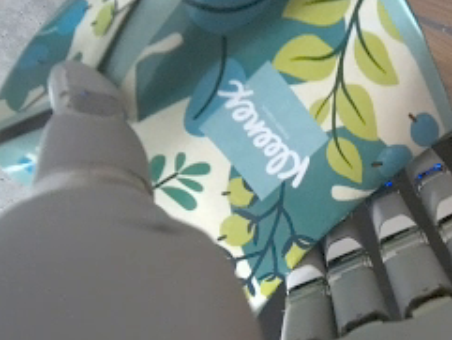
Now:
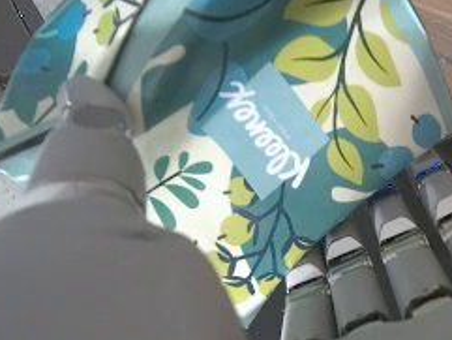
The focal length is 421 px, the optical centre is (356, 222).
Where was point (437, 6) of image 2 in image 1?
out of view
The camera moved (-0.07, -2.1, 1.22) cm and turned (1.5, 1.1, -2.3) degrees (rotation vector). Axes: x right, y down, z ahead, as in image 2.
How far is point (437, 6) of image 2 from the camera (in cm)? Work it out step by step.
Match in image 1: out of view, so can't triangulate
Depth by eye ~ 53.1 cm
